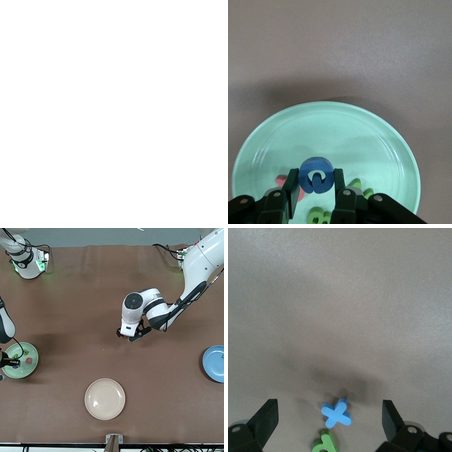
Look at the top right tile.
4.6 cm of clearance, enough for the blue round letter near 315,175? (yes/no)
yes

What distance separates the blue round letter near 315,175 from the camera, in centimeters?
14.8 cm

